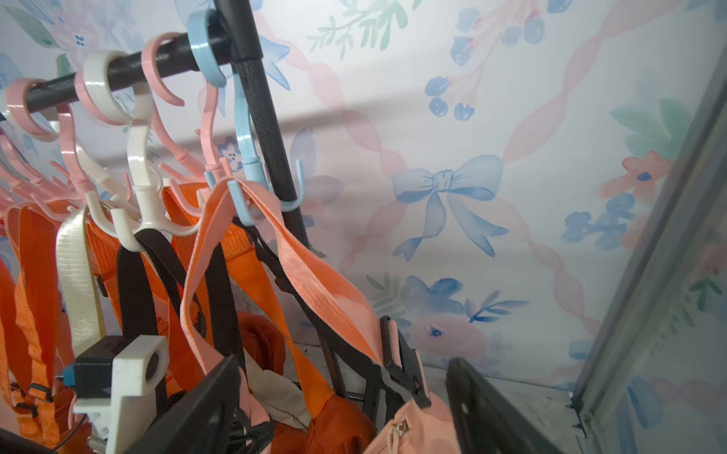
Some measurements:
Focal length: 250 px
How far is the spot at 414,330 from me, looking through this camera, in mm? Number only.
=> 530
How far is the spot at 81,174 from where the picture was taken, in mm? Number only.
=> 230
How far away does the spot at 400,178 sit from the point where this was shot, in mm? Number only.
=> 380
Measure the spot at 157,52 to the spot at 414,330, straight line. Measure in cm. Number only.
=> 54.5
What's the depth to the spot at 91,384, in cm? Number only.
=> 17.5
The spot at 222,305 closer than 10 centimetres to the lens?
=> no
